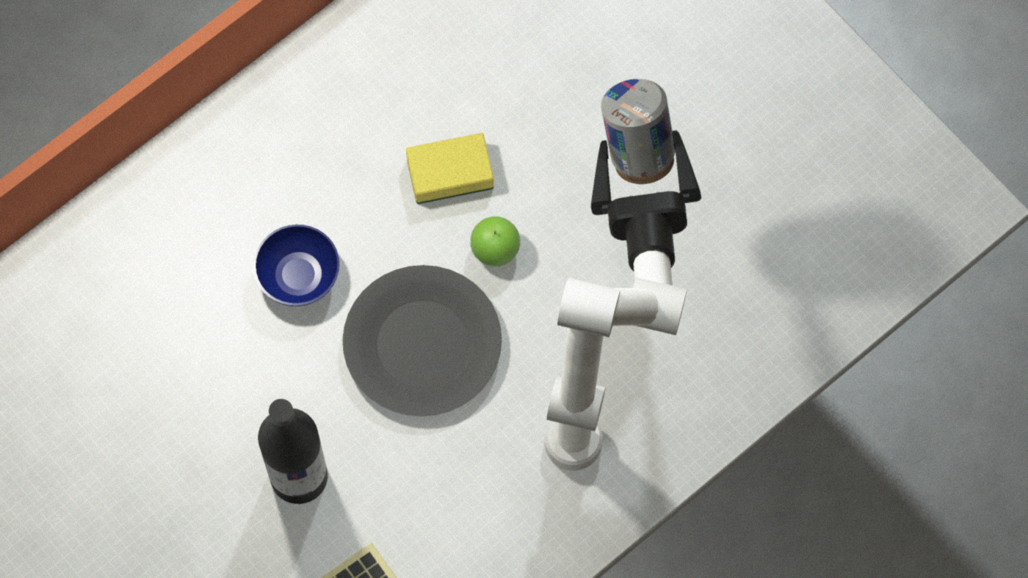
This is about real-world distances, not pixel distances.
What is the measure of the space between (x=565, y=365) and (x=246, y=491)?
1.712 ft

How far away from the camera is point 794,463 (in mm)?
4356

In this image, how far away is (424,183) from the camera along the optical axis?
12.371 feet

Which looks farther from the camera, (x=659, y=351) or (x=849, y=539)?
(x=849, y=539)

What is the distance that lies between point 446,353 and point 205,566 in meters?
0.426

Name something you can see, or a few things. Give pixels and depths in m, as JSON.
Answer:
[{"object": "bowl", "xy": [296, 265], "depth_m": 3.770}, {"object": "bottle", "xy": [292, 453], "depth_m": 3.473}]

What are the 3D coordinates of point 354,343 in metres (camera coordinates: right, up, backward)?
(-0.212, -0.073, -3.721)

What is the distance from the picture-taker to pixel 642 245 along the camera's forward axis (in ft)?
11.133

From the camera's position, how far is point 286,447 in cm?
346.3

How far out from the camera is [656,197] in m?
3.444

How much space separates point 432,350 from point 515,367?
4.45 inches

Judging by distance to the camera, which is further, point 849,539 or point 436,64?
point 849,539

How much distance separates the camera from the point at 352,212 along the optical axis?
149.57 inches

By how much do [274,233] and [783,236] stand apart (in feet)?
2.246

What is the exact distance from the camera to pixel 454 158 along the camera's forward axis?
3783mm

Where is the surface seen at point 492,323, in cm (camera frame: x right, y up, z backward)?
(-2.9, -4.6, -372.8)

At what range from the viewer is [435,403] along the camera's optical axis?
369.5cm
